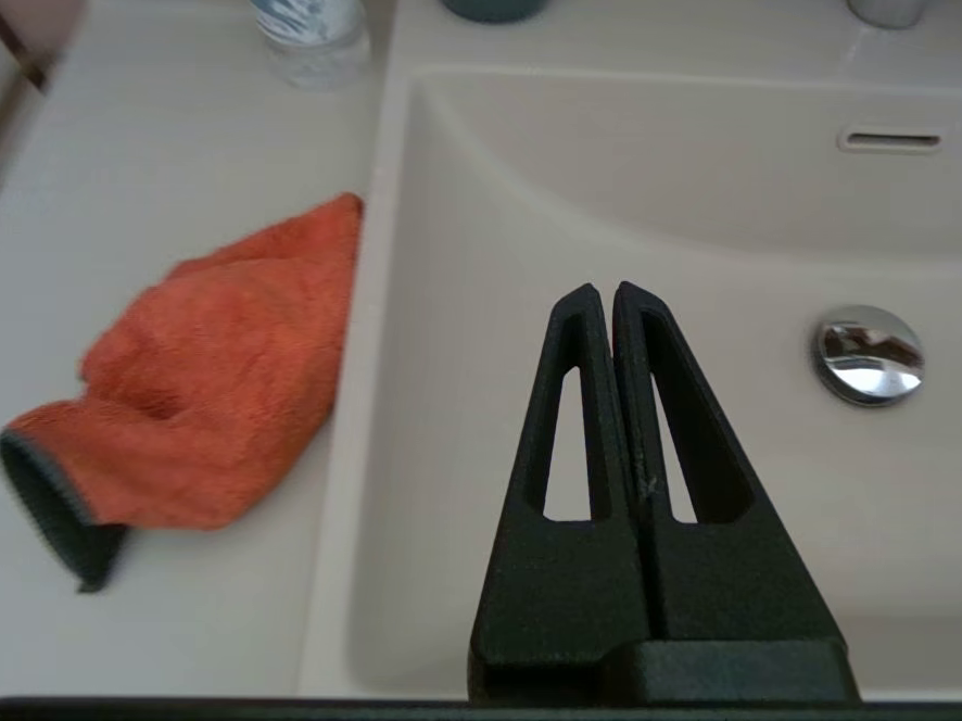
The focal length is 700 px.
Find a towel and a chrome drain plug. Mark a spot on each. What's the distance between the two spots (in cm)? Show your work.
Towel: at (159, 453), depth ~ 28.2 cm
Chrome drain plug: at (869, 353), depth ~ 43.6 cm
Offset across the image ~ 36.1 cm
Depth offset = 43.6 - 28.2 = 15.4 cm
Distance = sqrt(offset across the image**2 + depth offset**2) = sqrt(36.1**2 + 15.4**2) = 39.2 cm
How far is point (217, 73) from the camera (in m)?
0.524
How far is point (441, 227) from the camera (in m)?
0.418
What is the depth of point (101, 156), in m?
0.482
